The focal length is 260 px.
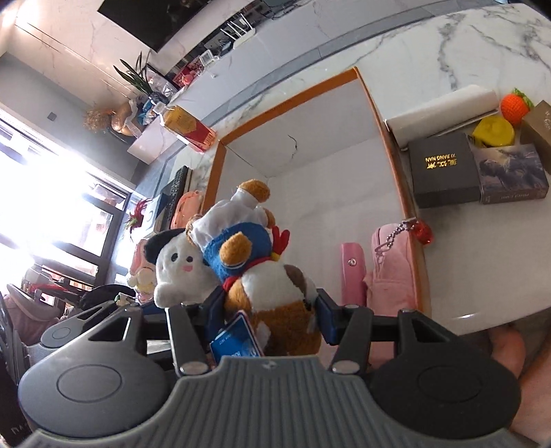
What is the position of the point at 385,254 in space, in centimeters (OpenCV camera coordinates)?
(8.2, 1.6, 17.3)

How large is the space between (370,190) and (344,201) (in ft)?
0.121

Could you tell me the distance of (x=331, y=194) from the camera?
1.103 ft

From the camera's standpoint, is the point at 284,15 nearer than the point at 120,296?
No

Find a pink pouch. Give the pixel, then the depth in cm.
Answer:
[393, 269], 16.8 cm

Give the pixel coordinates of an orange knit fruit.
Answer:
[515, 107]

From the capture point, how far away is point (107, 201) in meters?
2.460

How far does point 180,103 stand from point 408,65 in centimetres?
194.5

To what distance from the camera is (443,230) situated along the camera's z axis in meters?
0.226

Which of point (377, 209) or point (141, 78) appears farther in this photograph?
point (141, 78)

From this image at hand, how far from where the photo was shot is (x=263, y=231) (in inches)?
5.48

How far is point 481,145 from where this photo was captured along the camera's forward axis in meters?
0.212

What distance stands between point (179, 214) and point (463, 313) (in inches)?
19.84

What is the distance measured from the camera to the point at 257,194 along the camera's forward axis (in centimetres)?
15.0

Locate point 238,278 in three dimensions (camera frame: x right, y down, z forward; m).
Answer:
(-0.016, 0.022, 0.122)

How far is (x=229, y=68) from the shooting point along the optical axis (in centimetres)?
156.0

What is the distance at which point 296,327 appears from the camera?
0.106 m

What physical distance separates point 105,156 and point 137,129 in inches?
21.53

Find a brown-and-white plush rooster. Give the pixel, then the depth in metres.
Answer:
(276, 296), 0.109 metres
